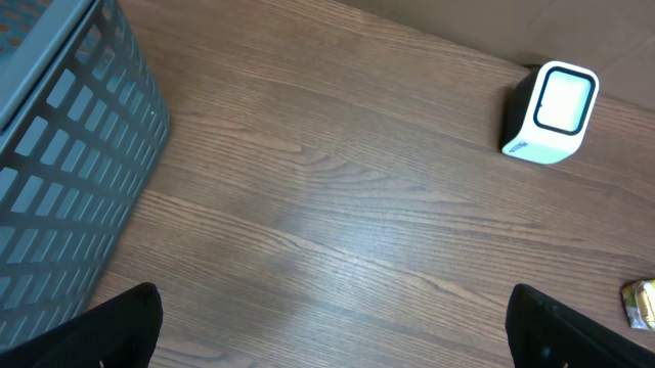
Question: Say whether the spot at [351, 258] sits closer to the lens than the spot at [622, 191] does. Reply YES or NO.
Answer: YES

Question: Is it the case that the spot at [332, 186] is closer to the camera than the spot at [122, 90]? Reply YES or NO.
Answer: NO

Question: Is the spot at [158, 280] in excess of 92 cm from the lens? Reply YES or NO.
Answer: NO

Question: Give an estimate of the distance between the spot at [351, 258] and the spot at [622, 191]. Measure in centimetres.
Answer: About 44.9 cm

Question: For this image, determine the depth of the spot at [358, 270]. Measure in centimetres.
Answer: About 44.5 cm

Question: What depth would a depth sensor at the camera report for the spot at [301, 146]? Measure in centimetres.
Answer: About 47.3 cm

